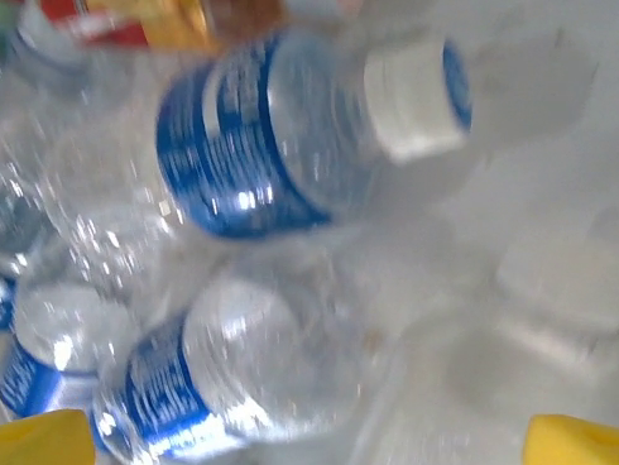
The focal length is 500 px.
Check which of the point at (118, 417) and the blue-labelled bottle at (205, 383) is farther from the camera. The point at (118, 417) sits farther back.
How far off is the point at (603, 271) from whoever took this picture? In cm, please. Looks like 14.4 centimeters.
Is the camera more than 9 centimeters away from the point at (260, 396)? yes
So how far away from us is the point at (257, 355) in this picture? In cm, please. Looks like 14.2 centimeters.
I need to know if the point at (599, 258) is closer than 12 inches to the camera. yes
